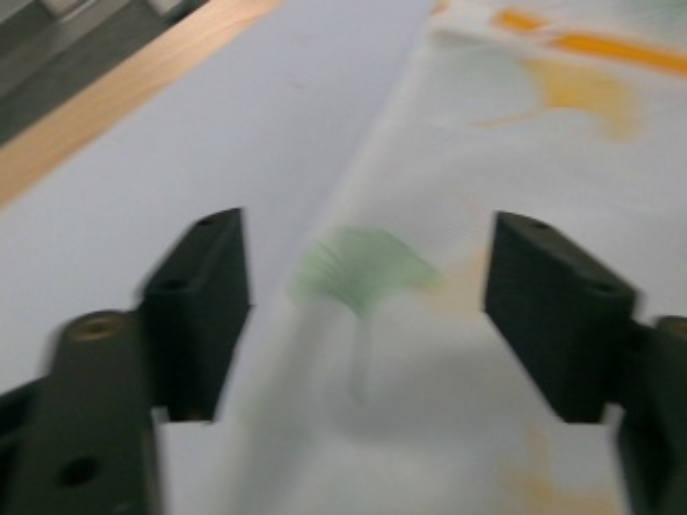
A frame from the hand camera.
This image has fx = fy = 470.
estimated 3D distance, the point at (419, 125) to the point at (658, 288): 12.2 centimeters.
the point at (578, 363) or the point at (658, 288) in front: The point at (578, 363).
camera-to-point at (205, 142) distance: 23.7 centimeters.
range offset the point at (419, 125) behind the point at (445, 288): 3.6 centimeters.
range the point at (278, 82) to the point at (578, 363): 21.4 centimeters.
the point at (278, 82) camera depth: 24.8 centimeters.
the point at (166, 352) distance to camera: 7.8 centimeters.
